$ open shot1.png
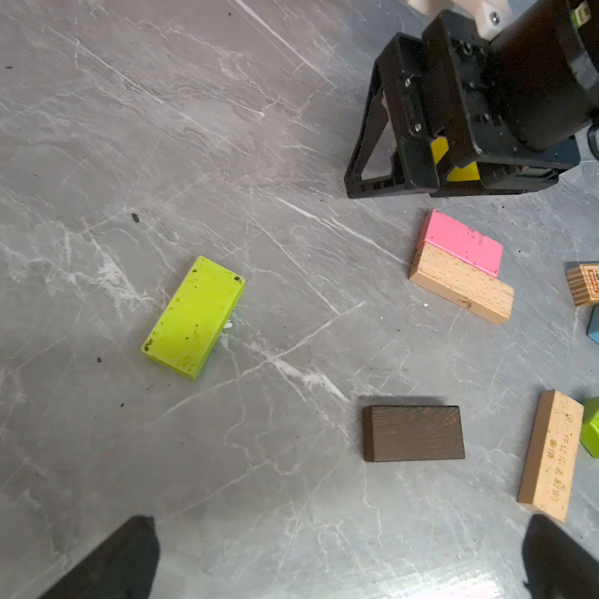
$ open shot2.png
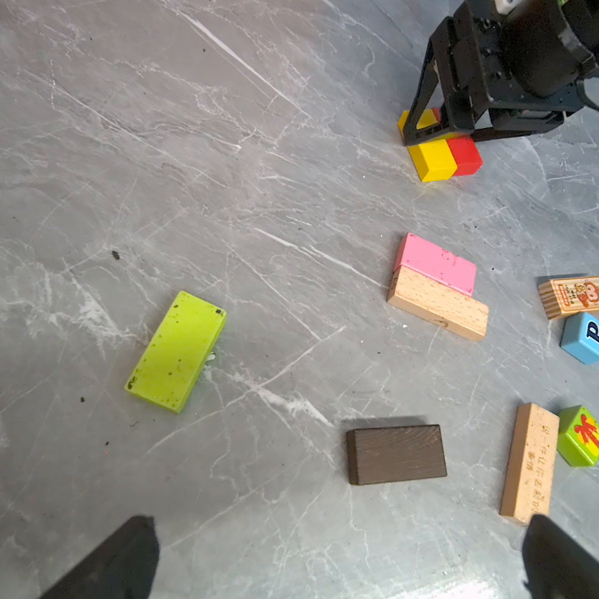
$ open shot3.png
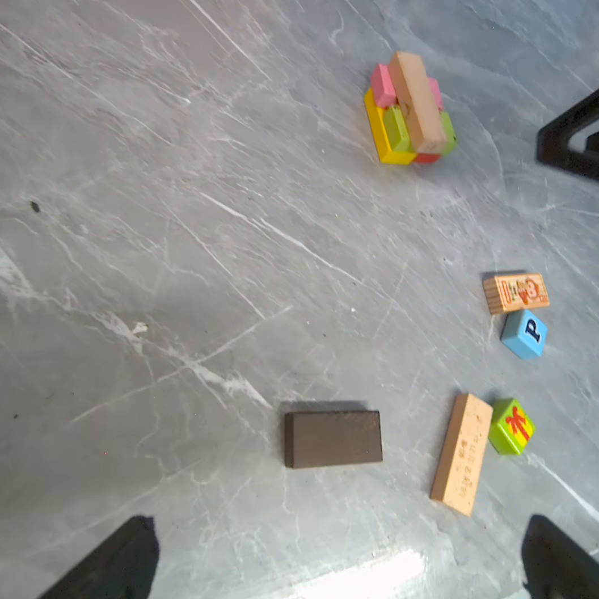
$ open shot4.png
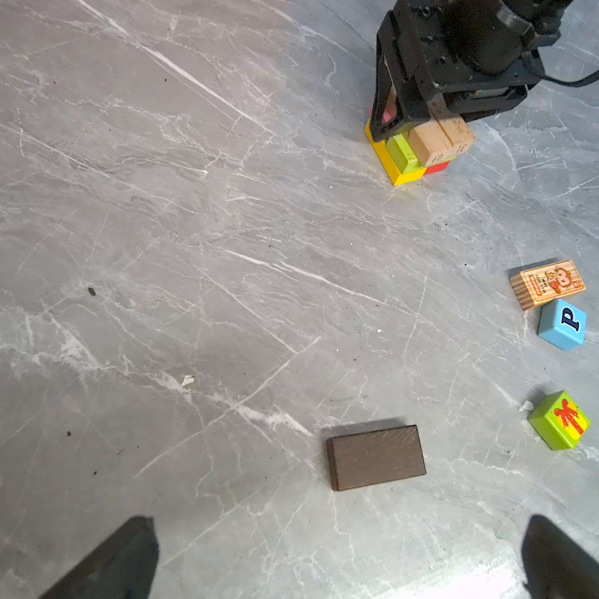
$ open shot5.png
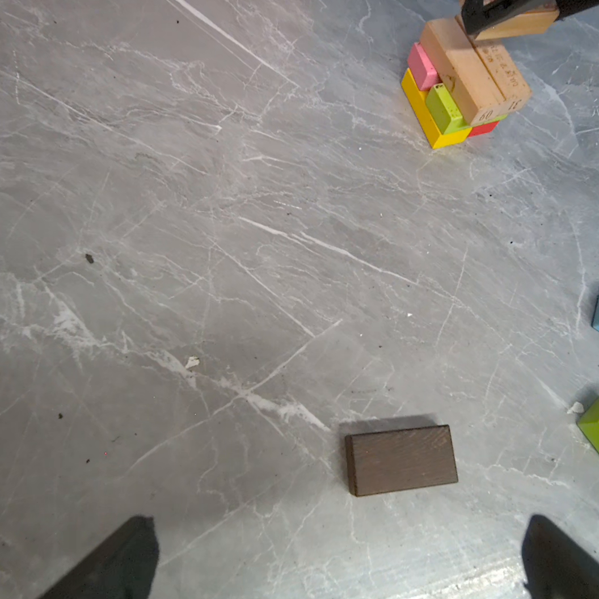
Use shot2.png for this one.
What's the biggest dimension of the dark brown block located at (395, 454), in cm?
It's about 6.2 cm long.
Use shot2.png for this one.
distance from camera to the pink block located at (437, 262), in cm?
Around 29.0 cm.
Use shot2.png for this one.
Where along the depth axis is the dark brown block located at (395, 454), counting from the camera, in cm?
Estimated at 23.2 cm.
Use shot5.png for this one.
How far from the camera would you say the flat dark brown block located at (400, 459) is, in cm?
21.0 cm from the camera.
